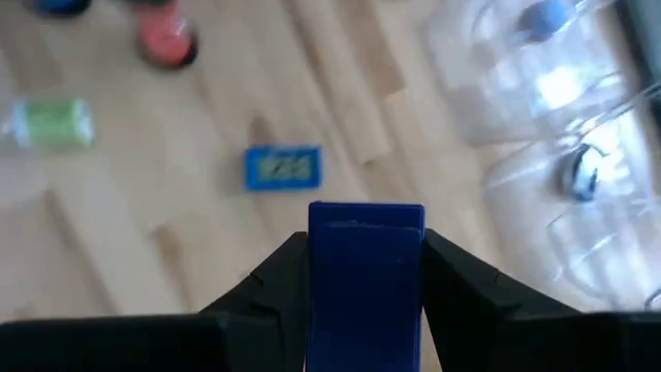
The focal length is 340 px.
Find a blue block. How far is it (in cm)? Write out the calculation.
Location: (283, 168)
Edges: (245, 168), (320, 168)
Span in pixels = 320 - 245 = 75 px
True span ≈ 6.3 cm
Distance from the camera = focal length · true span / span in pixels = 340 · 6.3 / 75 = 28.6 cm
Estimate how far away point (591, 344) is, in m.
0.041
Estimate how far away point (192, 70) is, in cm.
26.8
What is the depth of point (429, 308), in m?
0.089
